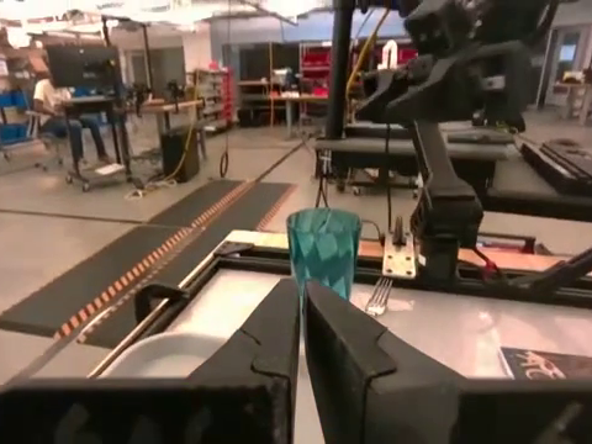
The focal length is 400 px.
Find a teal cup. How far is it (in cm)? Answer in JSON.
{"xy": [313, 267], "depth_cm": 46.1}
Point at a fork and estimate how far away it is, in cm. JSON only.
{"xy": [376, 306], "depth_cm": 64.4}
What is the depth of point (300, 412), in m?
0.41
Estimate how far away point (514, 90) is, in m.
0.36
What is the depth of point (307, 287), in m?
0.10
